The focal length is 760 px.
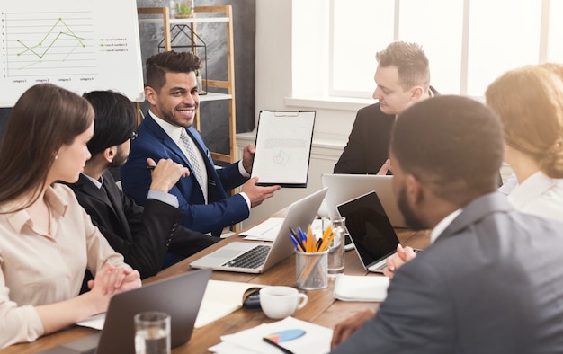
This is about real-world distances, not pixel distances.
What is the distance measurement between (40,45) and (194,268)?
1.88 m

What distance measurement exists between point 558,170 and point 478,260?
974 millimetres

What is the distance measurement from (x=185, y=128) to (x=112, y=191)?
0.82 meters

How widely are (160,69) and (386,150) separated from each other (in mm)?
1078

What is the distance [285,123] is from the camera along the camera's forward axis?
10.7ft

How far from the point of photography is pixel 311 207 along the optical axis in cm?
230

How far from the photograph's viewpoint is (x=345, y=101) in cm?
471

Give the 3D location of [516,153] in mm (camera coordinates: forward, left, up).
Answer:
(2047, -635, 64)

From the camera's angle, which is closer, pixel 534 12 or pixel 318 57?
pixel 534 12

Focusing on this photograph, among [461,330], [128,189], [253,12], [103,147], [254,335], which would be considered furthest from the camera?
[253,12]

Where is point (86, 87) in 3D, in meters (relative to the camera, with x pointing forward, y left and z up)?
(3.73, 0.96, 0.44)

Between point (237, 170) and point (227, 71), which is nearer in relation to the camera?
point (237, 170)

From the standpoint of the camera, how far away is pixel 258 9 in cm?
495

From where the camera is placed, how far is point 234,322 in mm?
1766

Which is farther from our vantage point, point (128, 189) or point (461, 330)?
point (128, 189)

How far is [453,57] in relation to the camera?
443 centimetres

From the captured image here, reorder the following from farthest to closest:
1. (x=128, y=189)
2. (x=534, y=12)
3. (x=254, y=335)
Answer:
(x=534, y=12) > (x=128, y=189) > (x=254, y=335)

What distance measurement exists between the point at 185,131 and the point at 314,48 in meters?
1.83

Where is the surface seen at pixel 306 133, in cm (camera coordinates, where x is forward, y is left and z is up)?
(326, -11, 19)

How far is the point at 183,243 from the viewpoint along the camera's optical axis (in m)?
2.80

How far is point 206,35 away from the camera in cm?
468

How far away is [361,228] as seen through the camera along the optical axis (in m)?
2.30

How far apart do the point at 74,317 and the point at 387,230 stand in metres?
1.04
